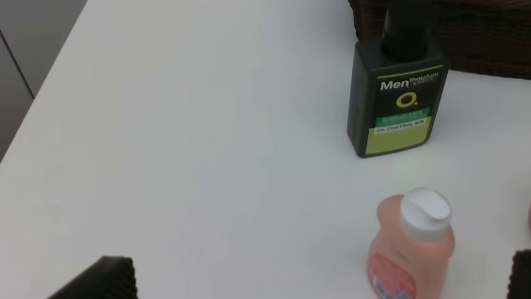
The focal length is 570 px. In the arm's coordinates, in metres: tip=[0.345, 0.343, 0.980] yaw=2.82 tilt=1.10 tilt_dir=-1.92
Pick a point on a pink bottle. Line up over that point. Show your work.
Pink bottle: pixel (411, 257)
Spot straight below the gripper: below the picture
Error right in the picture ≈ 0.081 m
Error up in the picture ≈ 0.124 m
Picture right, in the arm's axes = (cos(yaw), sin(yaw)) = (cos(2.82), sin(2.82)) = (-0.949, 0.316)
Picture up, in the arm's axes = (-sin(yaw), cos(yaw)) = (-0.316, -0.949)
Move = error right · picture right + error up · picture up = 0.081 · (-0.949, 0.316) + 0.124 · (-0.316, -0.949) = (-0.116, -0.092) m
New position = tip + move = (0.345, 0.343) + (-0.116, -0.092) = (0.229, 0.251) m
Length of the move = √((-0.116)² + (-0.092)²) = 0.148 m
Lined up before the move (within 0.02 m)? 0.148 ≥ 0.02, so no
